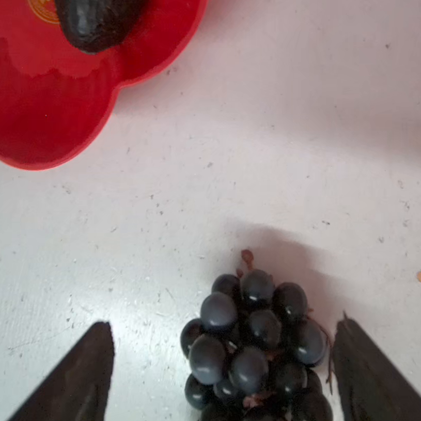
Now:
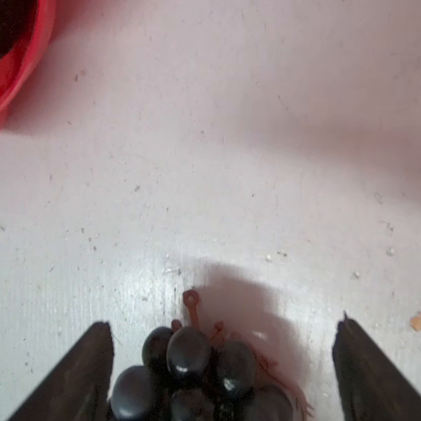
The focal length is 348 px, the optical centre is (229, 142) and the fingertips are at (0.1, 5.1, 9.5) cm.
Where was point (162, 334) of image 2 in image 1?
[228, 278]
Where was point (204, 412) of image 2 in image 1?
[274, 328]
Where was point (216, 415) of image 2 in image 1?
[280, 333]
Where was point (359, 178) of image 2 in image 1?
[388, 169]
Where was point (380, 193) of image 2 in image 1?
[402, 181]
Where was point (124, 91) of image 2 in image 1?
[209, 88]
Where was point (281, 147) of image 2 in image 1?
[334, 142]
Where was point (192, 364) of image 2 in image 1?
[262, 293]
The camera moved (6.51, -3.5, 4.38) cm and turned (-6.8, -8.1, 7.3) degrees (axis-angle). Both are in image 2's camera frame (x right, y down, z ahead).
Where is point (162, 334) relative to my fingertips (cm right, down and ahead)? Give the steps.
Match in image 1: (228, 278)
Lens distortion: small
With the camera's turn undone = (228, 278) rotated by (6.8, 8.1, -7.3) degrees = (291, 230)
Parallax in x = 291 - 162 = 129 px
Pixels from centre = 291 - 229 = 62 px
Depth = (focal length * move right - pixels from centre * move ahead) / parallax = (348 * 6.51 - 62 * 4.38) / 129 = (2265.48 - 271.56) / 129 = 1993.92 / 129 = 15.5 cm
Right of the camera ≈ -3.0 cm
Down from the camera ≈ 8.0 cm
Offset = (right, down, depth) - fingertips = (-3.0, 8.0, 15.5) - (0.1, 5.1, 9.5) = (-3.1, 2.9, 6.0) cm
Would closing now pinch that exact spot? no
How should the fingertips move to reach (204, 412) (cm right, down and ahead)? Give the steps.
Match in image 1: (274, 328)
Lens distortion: small
With the camera's turn undone = (274, 328) rotated by (6.8, 8.1, -7.3) degrees = (342, 273)
Parallax in y = 273 - 412 = -139 px
Pixels from centre = 273 - 142 = 131 px
Depth = (focal length * move down - pixels from centre * move ahead) / parallax = (348 * (-3.5) - 131 * 4.38) / (-139) = (-1218 - 573.78) / (-139) = -1791.78 / (-139) = 12.9 cm
Right of the camera ≈ -0.9 cm
Down from the camera ≈ 9.4 cm
Offset = (right, down, depth) - fingertips = (-0.9, 9.4, 12.9) - (0.1, 5.1, 9.5) = (-1.0, 4.3, 3.4) cm
Would closing now pinch that exact spot? no
